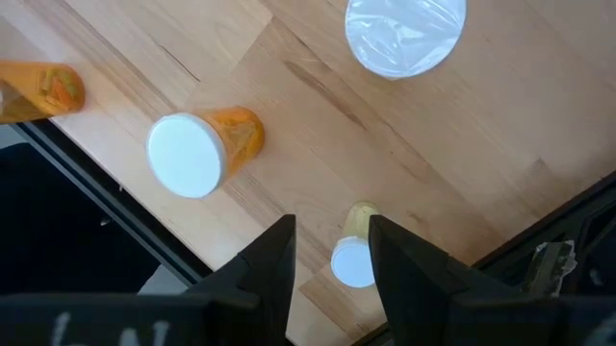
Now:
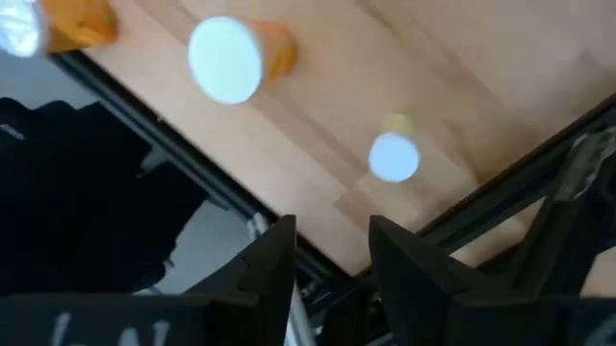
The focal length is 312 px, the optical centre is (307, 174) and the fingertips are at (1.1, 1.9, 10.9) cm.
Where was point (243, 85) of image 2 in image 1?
[201, 181]
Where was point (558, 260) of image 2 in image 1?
out of view
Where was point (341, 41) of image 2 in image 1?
[309, 130]
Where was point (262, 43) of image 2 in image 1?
[223, 142]
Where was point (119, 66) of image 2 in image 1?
[84, 135]
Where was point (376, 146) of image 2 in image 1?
[338, 251]
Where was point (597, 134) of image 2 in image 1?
[556, 243]
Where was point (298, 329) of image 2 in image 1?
out of view
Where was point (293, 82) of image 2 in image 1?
[259, 164]
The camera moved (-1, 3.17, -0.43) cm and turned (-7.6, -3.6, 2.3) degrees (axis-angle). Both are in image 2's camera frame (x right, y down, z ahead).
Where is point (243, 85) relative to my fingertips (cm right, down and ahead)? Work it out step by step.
Same point in image 1: (201, 181)
Lens distortion: small
Without the rotation = (201, 181) rotated by (7.6, 3.6, -2.3) degrees = (222, 144)
Disparity in y = 144 − 85 = 59 px
Pixels from centre = 144 − 174 = -30 px
Depth = (focal length × move down − pixels from centre × move ahead) / disparity = (312 × 3.17 − (-30) × (-0.43)) / 59 = (989.04 − 12.9) / 59 = 976.14 / 59 = 16.5 cm
Right of the camera = (x − centre x) × depth / focal length = (243 − 307) × 16.5 / 312 = -3.4 cm
Down from the camera = (y − centre y) × depth / focal length = (85 − 174) × 16.5 / 312 = -4.7 cm
From the fingertips = (right, down, depth) − fingertips = (-3.4, -4.7, 16.5) − (1.1, 1.9, 10.9) = (-4.5, -6.6, 5.6) cm
Would closing now pinch that exact spot? no
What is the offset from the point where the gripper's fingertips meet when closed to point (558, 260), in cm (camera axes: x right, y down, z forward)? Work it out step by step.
Same point in image 1: out of view, so can't triangulate
Depth by eye ≈ 13.6 cm
Right of the camera ≈ 11.1 cm
Down from the camera ≈ 3.8 cm
From the fingertips = (right, down, depth) − fingertips = (11.1, 3.8, 13.6) − (1.1, 1.9, 10.9) = (10.0, 1.9, 2.7) cm
Would closing now pinch that exact spot? no
